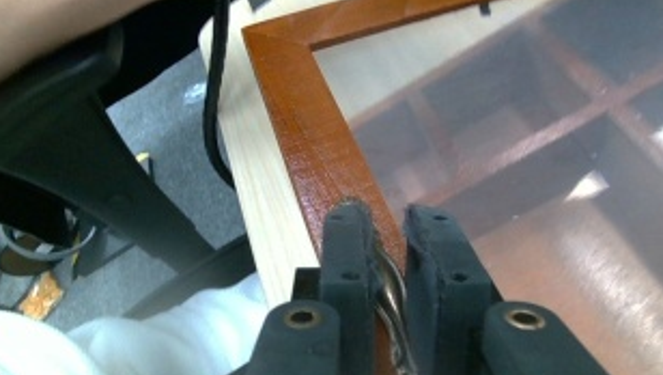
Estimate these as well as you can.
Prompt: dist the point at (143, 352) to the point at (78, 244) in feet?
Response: 4.7

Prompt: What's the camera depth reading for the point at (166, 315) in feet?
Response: 1.4

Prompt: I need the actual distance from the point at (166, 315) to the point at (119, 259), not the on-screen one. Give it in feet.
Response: 4.1

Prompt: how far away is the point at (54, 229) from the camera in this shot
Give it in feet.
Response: 4.8

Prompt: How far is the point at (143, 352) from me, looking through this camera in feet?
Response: 1.2

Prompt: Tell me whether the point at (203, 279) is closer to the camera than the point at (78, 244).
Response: Yes.

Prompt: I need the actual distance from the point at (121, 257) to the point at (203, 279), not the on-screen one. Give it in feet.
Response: 3.8

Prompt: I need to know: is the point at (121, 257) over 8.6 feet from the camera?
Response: No.

